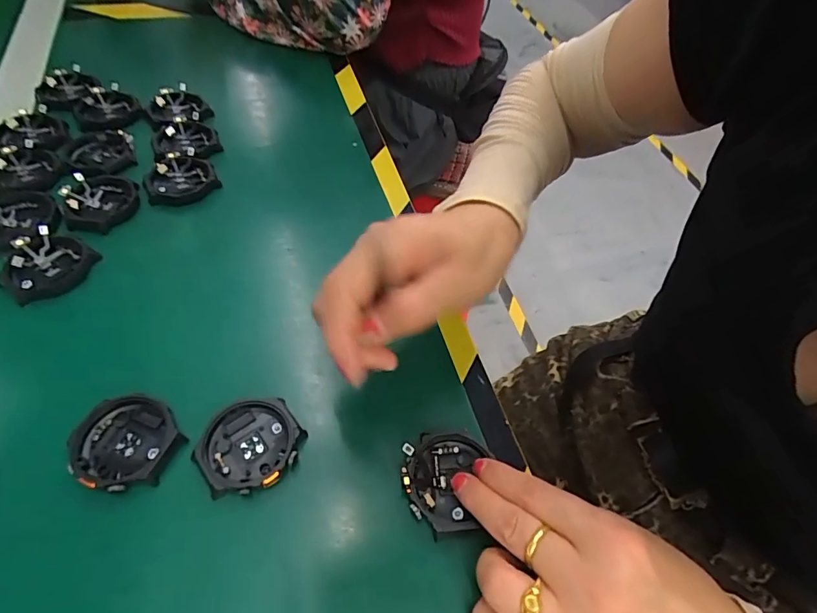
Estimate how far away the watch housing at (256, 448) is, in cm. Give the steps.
Edges: (201, 475), (299, 424)
Real span ≈ 5.9 cm
Apparent span = √((299 − 201)² + (475 − 424)²) = 110 px
Focal length ≈ 460 px
Depth = focal length × real span ÷ apparent span = 460 × 5.9 ÷ 110 = 24.7 cm
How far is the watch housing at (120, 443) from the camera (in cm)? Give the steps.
Edges: (67, 442), (187, 442)
Real span ≈ 6.3 cm
Apparent span = 187 − 67 = 120 px
Depth = focal length × real span ÷ apparent span = 460 × 6.3 ÷ 120 = 24.1 cm
